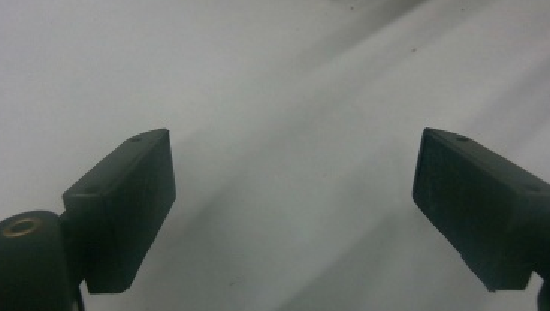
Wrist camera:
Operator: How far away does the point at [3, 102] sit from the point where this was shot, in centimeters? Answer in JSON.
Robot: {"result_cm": 13.1}
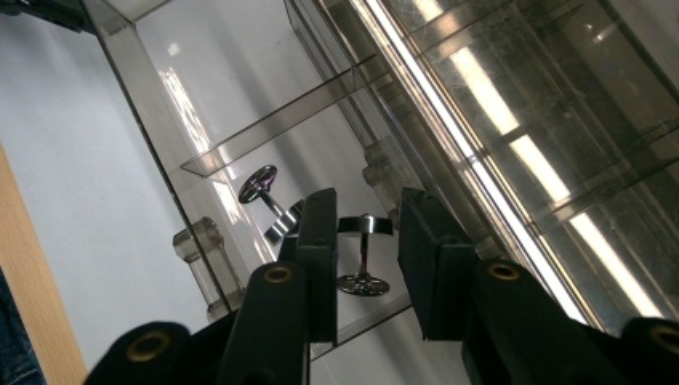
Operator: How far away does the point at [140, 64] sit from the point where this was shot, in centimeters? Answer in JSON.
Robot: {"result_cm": 12.7}
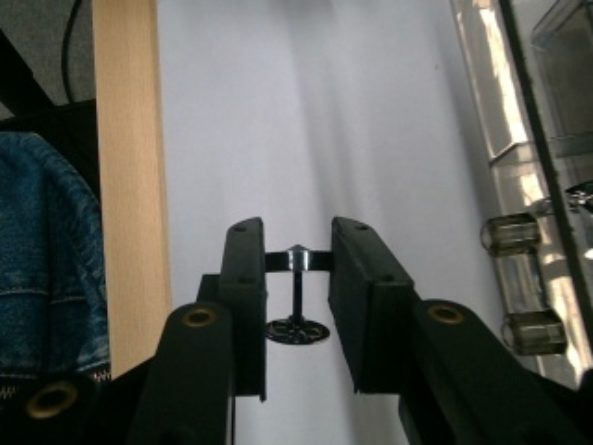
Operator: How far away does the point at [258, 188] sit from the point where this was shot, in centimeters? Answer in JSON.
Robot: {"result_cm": 19.9}
